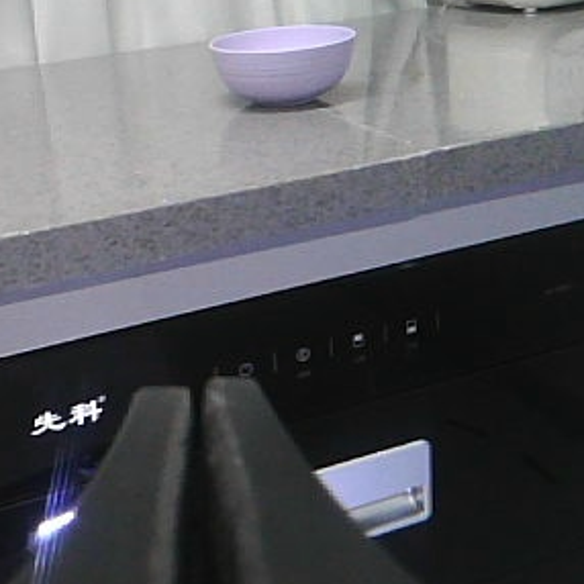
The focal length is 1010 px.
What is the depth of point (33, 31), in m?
1.266
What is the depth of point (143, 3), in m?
1.310
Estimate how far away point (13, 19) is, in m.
1.253
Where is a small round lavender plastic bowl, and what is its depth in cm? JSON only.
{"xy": [274, 66], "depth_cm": 86.7}
